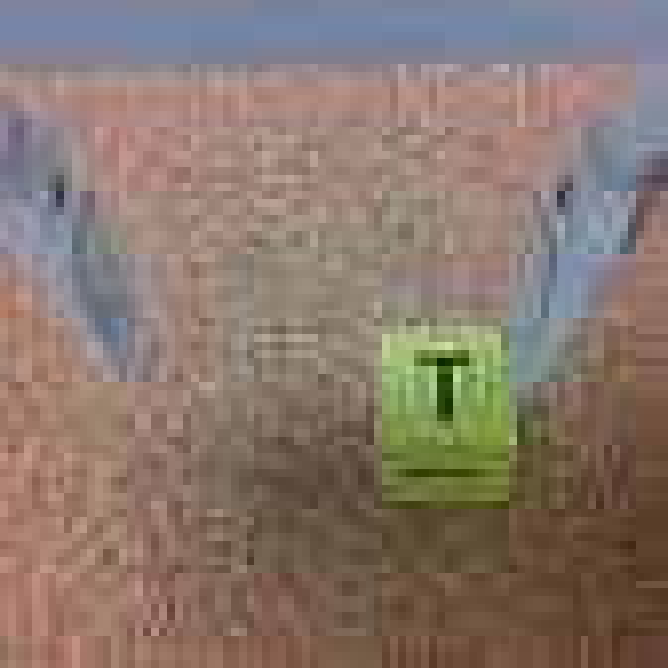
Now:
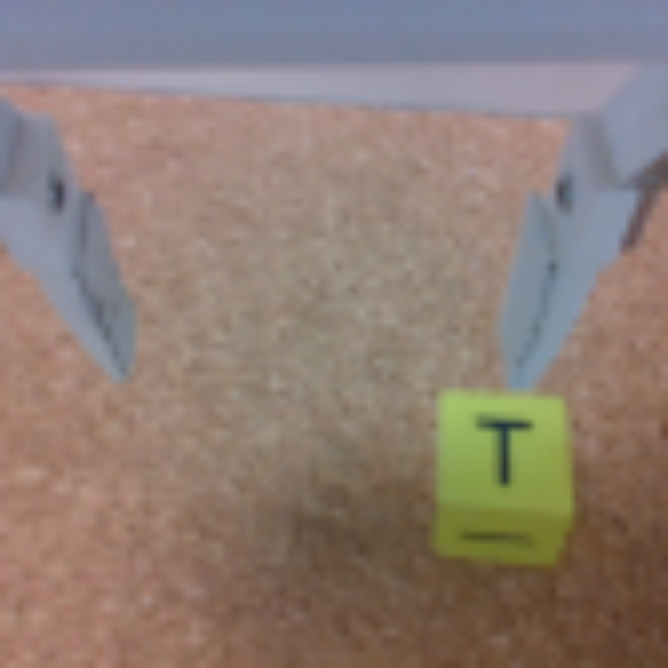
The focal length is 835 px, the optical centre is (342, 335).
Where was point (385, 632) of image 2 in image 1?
[331, 577]
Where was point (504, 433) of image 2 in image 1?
[445, 369]
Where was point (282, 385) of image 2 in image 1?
[221, 337]
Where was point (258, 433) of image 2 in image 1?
[197, 387]
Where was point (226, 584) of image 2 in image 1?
[168, 542]
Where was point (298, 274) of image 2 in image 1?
[234, 224]
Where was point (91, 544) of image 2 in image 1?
[26, 511]
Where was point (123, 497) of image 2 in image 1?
[58, 460]
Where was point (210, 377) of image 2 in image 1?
[146, 334]
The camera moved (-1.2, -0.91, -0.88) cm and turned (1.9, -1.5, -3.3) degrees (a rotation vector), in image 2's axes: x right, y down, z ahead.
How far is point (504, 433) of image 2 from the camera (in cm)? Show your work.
Same point in image 1: (445, 369)
Lens distortion: small
Corrected for the turn = (445, 369) rotated by (-1.9, 1.5, 3.3) degrees = (465, 403)
Disparity in x = 465 - 504 = -39 px
Pixels from centre = 465 - 342 = 123 px
Depth = (focal length * move right - pixels from centre * move ahead) / disparity = (835 * (-1.2) - 123 * (-0.88)) / (-39) = (-1002 - (-108.24)) / (-39) = -893.76 / (-39) = 22.9 cm
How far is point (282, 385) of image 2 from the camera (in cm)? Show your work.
Same point in image 1: (221, 337)
Lens distortion: small
Corrected for the turn = (221, 337) rotated by (-1.9, 1.5, 3.3) degrees = (242, 358)
Disparity in x = 242 - 282 = -40 px
Pixels from centre = 242 - 342 = -100 px
Depth = (focal length * move right - pixels from centre * move ahead) / disparity = (835 * (-1.2) - (-100) * (-0.88)) / (-40) = (-1002 - 88) / (-40) = -1090 / (-40) = 27.2 cm
